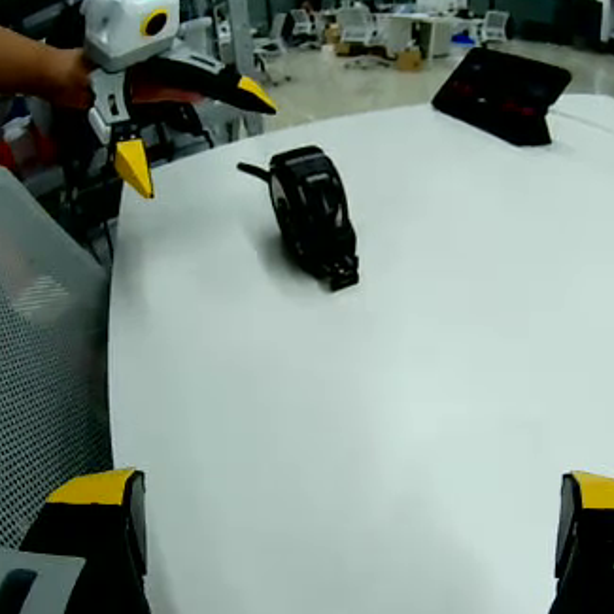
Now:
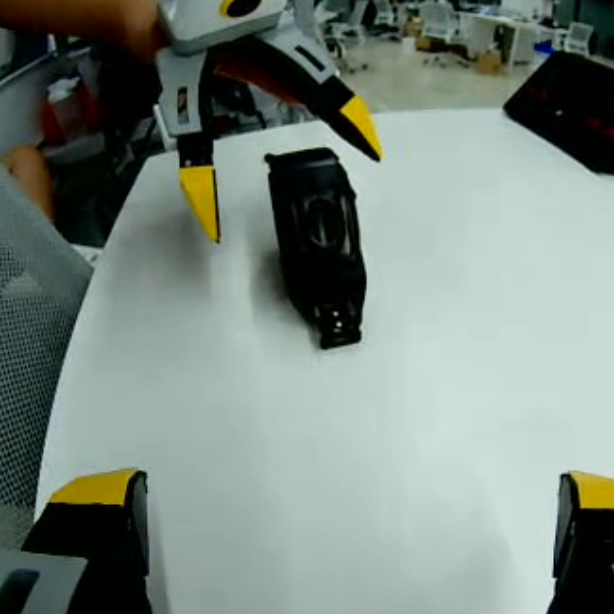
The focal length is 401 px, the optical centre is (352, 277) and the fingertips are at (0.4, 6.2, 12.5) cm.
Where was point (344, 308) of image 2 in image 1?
[343, 261]
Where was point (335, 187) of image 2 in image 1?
[327, 171]
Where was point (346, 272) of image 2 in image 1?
[340, 236]
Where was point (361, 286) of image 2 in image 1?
[353, 243]
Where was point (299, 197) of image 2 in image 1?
[303, 180]
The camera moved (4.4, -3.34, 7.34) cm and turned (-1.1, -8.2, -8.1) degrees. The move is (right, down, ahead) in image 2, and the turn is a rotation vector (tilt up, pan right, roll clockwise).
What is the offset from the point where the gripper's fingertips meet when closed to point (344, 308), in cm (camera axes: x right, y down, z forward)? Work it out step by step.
Match in image 1: (343, 261)
Lens distortion: small
Corrected for the turn = (343, 261) rotated by (1.1, 8.2, 8.1) degrees = (403, 256)
Parallax in x = 403 - 344 = 59 px
Pixels from centre = 403 - 352 = 51 px
Depth = (focal length * move right - pixels from centre * move ahead) / parallax = (401 * 4.4 - 51 * 7.34) / 59 = (1764.4 - 374.34) / 59 = 1390.06 / 59 = 23.6 cm
Right of the camera = (x - centre x) * depth / focal length = (344 - 352) * 23.6 / 401 = -0.5 cm
Down from the camera = (y - centre y) * depth / focal length = (308 - 277) * 23.6 / 401 = 1.8 cm
From the fingertips = (right, down, depth) - fingertips = (-0.5, 1.8, 23.6) - (0.4, 6.2, 12.5) = (-0.9, -4.4, 11.1) cm
Would the fingertips close on that exact spot? no
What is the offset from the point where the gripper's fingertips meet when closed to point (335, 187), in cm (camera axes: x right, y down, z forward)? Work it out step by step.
Match in image 1: (327, 171)
Lens distortion: small
Corrected for the turn = (327, 171) rotated by (1.1, 8.2, 8.1) degrees = (400, 164)
Parallax in x = 400 - 335 = 65 px
Pixels from centre = 400 - 352 = 48 px
Depth = (focal length * move right - pixels from centre * move ahead) / parallax = (401 * 4.4 - 48 * 7.34) / 65 = (1764.4 - 352.32) / 65 = 1412.08 / 65 = 21.7 cm
Right of the camera = (x - centre x) * depth / focal length = (335 - 352) * 21.7 / 401 = -0.9 cm
Down from the camera = (y - centre y) * depth / focal length = (187 - 277) * 21.7 / 401 = -4.9 cm
From the fingertips = (right, down, depth) - fingertips = (-0.9, -4.9, 21.7) - (0.4, 6.2, 12.5) = (-1.3, -11.1, 9.2) cm
Would the fingertips close on that exact spot? no
